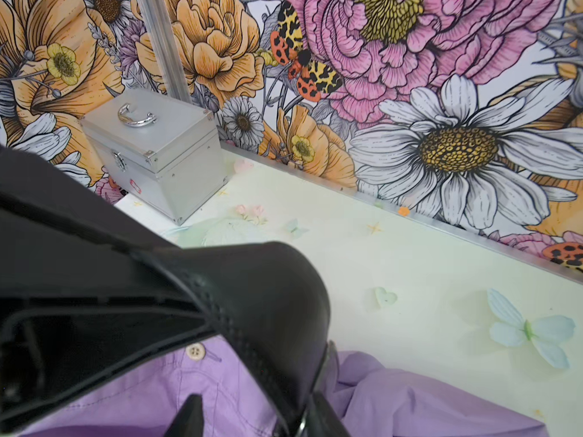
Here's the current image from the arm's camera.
depth to the spot at (158, 178): 19.3 inches
depth to the spot at (119, 33): 22.8 inches
depth to the spot at (291, 60): 21.6 inches
depth to the spot at (348, 399): 14.1 inches
depth to the spot at (405, 398): 12.7 inches
depth to the spot at (179, 55): 26.8 inches
